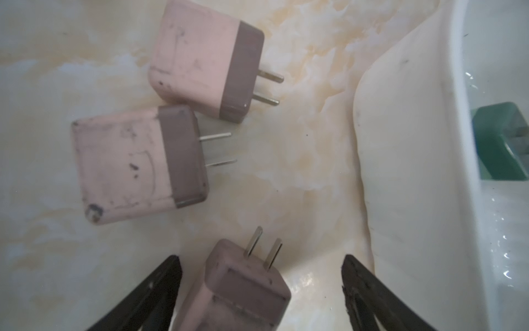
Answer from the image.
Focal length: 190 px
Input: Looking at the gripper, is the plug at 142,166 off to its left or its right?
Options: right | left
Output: left
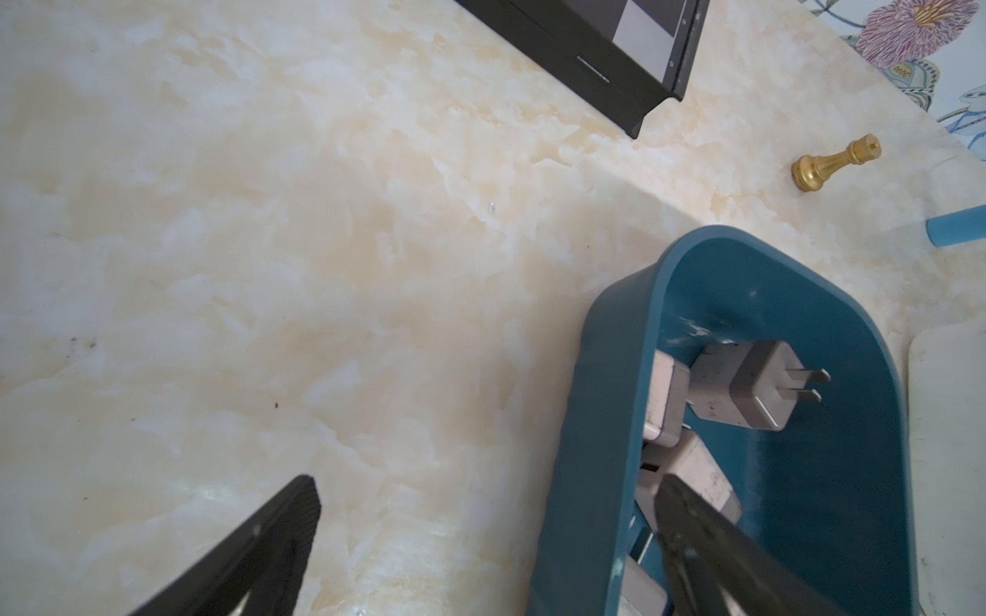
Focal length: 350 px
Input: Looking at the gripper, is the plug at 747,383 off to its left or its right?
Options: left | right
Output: right
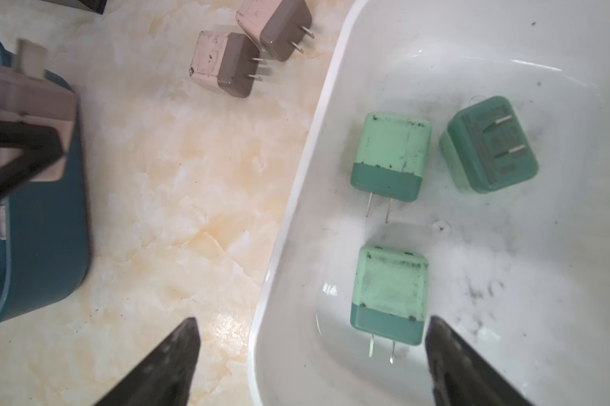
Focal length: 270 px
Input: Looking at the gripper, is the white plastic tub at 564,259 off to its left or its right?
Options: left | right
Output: right
